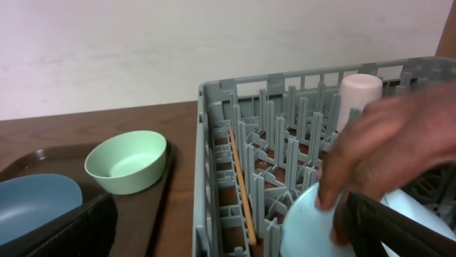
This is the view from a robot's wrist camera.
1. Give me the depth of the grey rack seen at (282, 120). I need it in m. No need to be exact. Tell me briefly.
Looks like 0.32 m.
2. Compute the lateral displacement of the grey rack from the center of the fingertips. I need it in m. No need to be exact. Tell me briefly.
Around 0.08 m to the right.
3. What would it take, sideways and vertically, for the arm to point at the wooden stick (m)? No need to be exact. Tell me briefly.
Adjust 0.03 m to the right and 0.14 m down.
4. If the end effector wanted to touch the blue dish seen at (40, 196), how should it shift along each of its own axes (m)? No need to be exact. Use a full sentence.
Move 0.28 m to the left, 0.16 m down and 0.19 m forward.
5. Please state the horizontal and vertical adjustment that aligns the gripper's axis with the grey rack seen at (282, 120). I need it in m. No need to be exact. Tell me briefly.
You'd move 0.08 m to the right and 0.05 m down.
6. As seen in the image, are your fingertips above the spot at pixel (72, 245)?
Yes.
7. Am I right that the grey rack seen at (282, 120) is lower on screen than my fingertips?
No.
